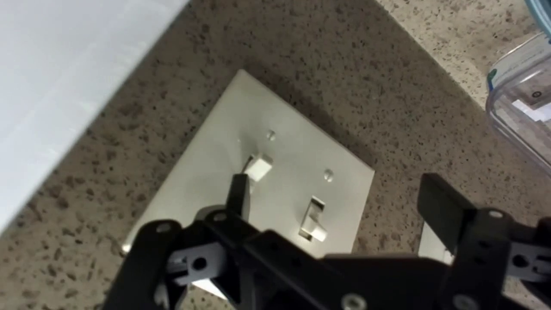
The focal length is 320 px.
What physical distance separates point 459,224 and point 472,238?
0.114 ft

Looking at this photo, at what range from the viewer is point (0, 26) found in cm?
10.5

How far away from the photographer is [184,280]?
0.114 meters

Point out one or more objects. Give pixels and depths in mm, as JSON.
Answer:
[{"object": "white wall plate", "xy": [292, 142], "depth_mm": 190}, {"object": "white panel", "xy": [78, 78], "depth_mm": 110}]

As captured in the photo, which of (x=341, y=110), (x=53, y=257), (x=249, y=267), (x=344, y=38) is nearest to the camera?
(x=249, y=267)

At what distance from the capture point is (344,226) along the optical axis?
0.195 metres

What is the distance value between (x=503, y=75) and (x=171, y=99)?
249 millimetres

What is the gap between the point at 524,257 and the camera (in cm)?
11.3

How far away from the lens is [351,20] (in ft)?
0.837

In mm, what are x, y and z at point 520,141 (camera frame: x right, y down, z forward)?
(209, -12, 273)

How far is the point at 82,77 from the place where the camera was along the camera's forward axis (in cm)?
11.1

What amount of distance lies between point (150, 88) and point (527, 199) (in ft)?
1.231

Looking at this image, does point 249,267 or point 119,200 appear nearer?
point 249,267

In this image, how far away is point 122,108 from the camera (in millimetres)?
149

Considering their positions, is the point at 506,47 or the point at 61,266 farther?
the point at 506,47

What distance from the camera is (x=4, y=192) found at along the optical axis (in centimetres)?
10.1

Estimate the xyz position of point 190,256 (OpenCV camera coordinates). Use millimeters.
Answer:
(-31, 35, 111)

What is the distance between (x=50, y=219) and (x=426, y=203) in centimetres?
16.5
